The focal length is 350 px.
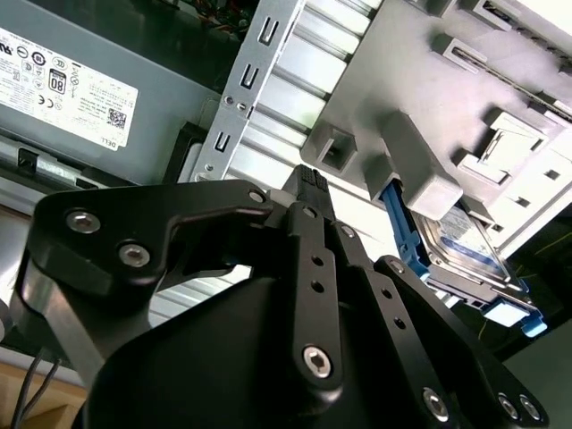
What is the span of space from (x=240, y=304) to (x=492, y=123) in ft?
1.11

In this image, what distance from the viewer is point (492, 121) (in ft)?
1.09

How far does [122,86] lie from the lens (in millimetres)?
190

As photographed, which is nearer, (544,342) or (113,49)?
(113,49)

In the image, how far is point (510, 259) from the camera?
1.41 m

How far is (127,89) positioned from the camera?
191 millimetres

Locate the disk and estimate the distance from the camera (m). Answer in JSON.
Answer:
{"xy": [465, 244], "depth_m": 0.296}

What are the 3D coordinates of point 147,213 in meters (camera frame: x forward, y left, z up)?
(0.085, 0.033, 0.000)

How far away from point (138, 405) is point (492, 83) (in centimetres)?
37.3

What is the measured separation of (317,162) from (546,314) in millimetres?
1765

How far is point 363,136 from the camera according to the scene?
0.36m

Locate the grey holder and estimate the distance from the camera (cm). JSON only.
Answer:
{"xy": [402, 53], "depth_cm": 31.3}

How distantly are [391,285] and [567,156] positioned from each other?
378 millimetres

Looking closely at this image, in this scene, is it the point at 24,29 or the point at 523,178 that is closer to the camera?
the point at 24,29

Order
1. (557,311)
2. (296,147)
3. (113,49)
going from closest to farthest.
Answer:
(113,49) → (296,147) → (557,311)

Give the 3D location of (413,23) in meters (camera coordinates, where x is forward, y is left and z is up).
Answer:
(0.299, -0.110, 0.162)

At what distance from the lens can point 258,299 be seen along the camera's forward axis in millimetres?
83

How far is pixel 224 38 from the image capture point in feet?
0.98

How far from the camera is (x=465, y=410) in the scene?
83 millimetres
